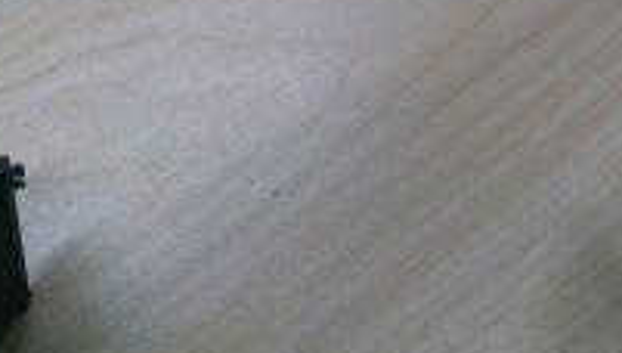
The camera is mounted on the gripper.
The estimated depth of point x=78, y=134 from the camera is 108 millimetres.
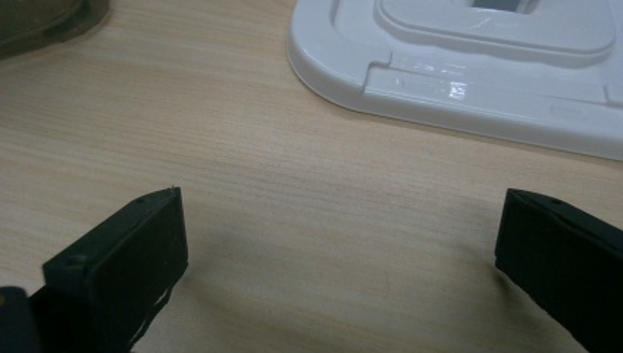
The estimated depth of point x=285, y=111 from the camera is 128 millimetres.
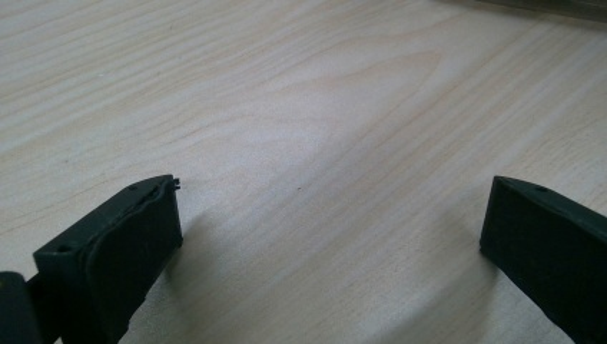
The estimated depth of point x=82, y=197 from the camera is 105 millimetres.
